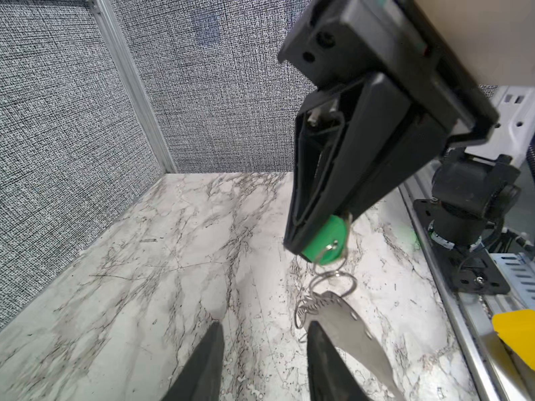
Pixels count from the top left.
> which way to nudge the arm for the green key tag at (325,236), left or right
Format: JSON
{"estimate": "right"}
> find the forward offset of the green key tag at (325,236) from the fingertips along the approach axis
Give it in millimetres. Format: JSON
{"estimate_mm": 24}
